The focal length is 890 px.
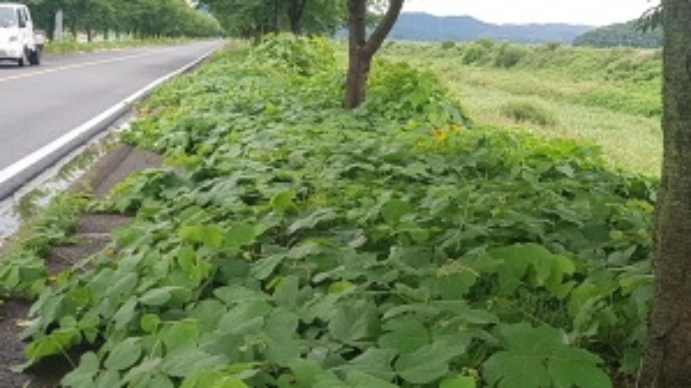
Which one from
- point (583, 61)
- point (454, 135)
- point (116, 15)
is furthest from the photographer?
point (116, 15)

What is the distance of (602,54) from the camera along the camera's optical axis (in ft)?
127

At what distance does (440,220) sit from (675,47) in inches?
58.1

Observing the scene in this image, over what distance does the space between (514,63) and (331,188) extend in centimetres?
4294

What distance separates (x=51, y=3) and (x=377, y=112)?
40.5 m

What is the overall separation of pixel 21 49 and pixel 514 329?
25.5m

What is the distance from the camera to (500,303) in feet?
9.02

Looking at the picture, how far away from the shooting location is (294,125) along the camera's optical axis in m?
7.30

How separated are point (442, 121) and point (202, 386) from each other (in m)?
6.12

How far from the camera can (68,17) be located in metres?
52.1

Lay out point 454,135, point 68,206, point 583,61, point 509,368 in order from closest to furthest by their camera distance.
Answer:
1. point 509,368
2. point 68,206
3. point 454,135
4. point 583,61

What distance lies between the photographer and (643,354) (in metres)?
2.42

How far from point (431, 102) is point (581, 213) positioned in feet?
16.0

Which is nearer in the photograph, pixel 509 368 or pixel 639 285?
pixel 509 368

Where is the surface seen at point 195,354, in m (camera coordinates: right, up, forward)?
(-0.37, -0.40, 2.16)

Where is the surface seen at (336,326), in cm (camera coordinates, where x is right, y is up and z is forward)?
(-3, -37, 248)

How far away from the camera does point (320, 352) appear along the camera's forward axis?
7.76 ft

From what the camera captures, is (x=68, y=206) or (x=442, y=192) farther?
(x=68, y=206)

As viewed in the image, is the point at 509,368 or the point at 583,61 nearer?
the point at 509,368

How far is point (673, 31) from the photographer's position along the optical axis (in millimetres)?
2280

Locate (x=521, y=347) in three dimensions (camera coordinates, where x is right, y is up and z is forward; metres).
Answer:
(0.41, -0.36, 2.11)

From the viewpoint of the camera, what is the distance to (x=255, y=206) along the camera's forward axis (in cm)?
423

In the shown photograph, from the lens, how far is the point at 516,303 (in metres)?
2.86
